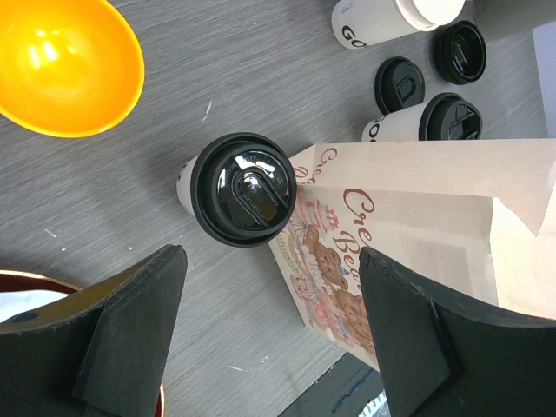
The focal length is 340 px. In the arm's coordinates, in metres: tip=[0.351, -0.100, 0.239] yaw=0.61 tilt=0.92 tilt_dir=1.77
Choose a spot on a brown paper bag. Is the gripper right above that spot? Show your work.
Brown paper bag: pixel (417, 226)
Where the gripper would land: (199, 227)
Error right in the image ≈ 0.094 m
Error up in the image ≈ 0.007 m
Image right, in the arm's axes = (cos(yaw), sin(yaw)) = (cos(0.61), sin(0.61)) = (0.820, 0.573)
Image up, in the arm's axes = (-sin(yaw), cos(yaw)) = (-0.573, 0.820)
Move = error right × image right + error up × image up = 0.094 × (0.820, 0.573) + 0.007 × (-0.573, 0.820) = (0.073, 0.060) m
Target = tip + move = (0.351, -0.100) + (0.073, 0.060) = (0.424, -0.040) m
Distance to move = √(0.073² + 0.060²) = 0.094 m
Lined up (within 0.02 m)? 0.094 ≥ 0.02, so no
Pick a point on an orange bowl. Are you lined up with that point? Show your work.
Orange bowl: pixel (65, 65)
Where the gripper would land: (199, 227)
Error right in the image ≈ -0.086 m
Error up in the image ≈ 0.128 m
Image right, in the arm's axes = (cos(yaw), sin(yaw)) = (cos(0.61), sin(0.61)) = (0.820, 0.573)
Image up, in the arm's axes = (-sin(yaw), cos(yaw)) = (-0.573, 0.820)
Move = error right × image right + error up × image up = -0.086 × (0.820, 0.573) + 0.128 × (-0.573, 0.820) = (-0.144, 0.056) m
Target = tip + move = (0.351, -0.100) + (-0.144, 0.056) = (0.207, -0.044) m
Distance to move = √((-0.144)² + 0.056²) = 0.155 m
Lined up (within 0.02 m)? 0.155 ≥ 0.02, so no
